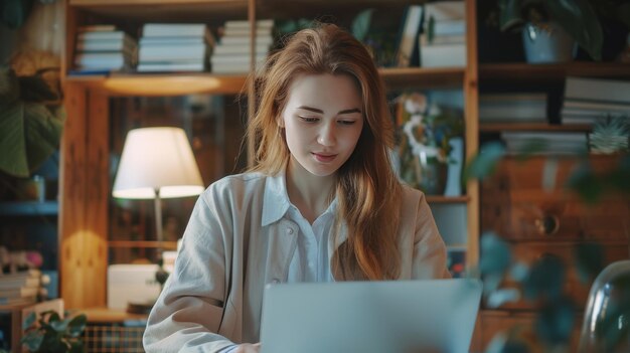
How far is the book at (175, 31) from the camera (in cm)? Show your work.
Edges: (142, 30), (208, 30)
Actual size ≈ 26.8 cm
Apparent size = 208 - 142 = 66 px
Focal length ≈ 800 px
Distance = focal length * actual size / apparent size = 800 * 26.8 / 66 = 324.8 cm
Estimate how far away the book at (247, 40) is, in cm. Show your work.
Edges: (219, 40), (272, 40)
Actual size ≈ 21.1 cm
Apparent size = 272 - 219 = 53 px
Distance = focal length * actual size / apparent size = 800 * 21.1 / 53 = 318.5 cm
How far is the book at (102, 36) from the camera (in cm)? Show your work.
Edges: (78, 34), (132, 37)
Actual size ≈ 22.0 cm
Apparent size = sqrt((132 - 78)^2 + (37 - 34)^2) = 54 px
Distance = focal length * actual size / apparent size = 800 * 22.0 / 54 = 325.9 cm
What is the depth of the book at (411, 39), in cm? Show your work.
Edges: (416, 5), (401, 67)
Actual size ≈ 25.8 cm
Apparent size = sqrt((416 - 401)^2 + (67 - 5)^2) = 64 px
Distance = focal length * actual size / apparent size = 800 * 25.8 / 64 = 322.5 cm
